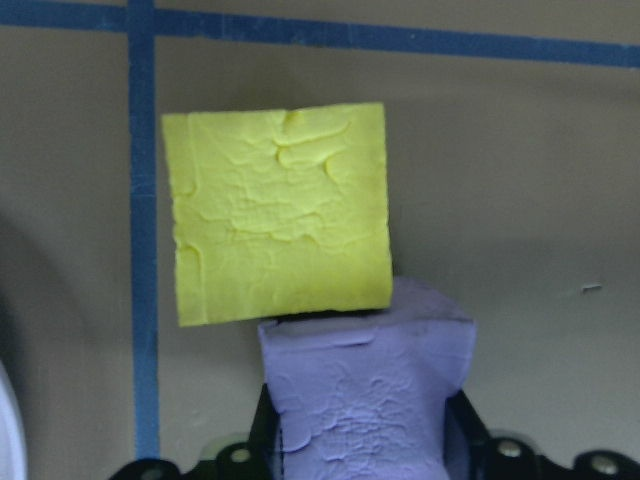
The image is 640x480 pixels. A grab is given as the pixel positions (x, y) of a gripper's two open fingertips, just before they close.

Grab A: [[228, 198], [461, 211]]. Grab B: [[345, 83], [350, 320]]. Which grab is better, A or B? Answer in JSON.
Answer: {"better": "B", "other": "finger_hits_object"}

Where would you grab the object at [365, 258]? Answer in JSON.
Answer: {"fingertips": [[155, 218], [399, 203]]}

